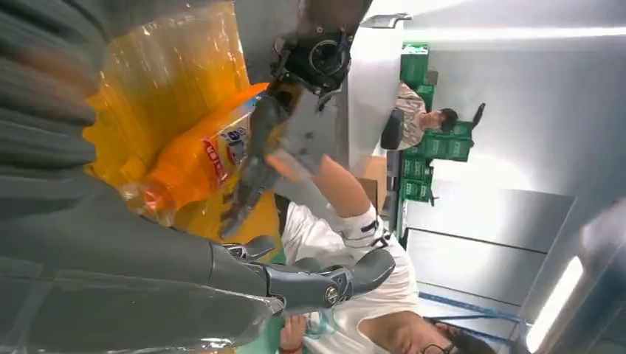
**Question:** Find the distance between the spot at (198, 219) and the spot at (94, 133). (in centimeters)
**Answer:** Straight line: 19.8 centimeters.

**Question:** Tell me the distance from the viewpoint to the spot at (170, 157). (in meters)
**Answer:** 0.384 meters or so.

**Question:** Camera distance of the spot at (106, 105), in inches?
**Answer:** Roughly 12.5 inches.

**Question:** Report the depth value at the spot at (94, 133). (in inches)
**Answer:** Depth: 12.3 inches.

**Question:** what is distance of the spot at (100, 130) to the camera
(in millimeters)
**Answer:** Looks like 317 millimeters.

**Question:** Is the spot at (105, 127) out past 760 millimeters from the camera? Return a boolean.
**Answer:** False

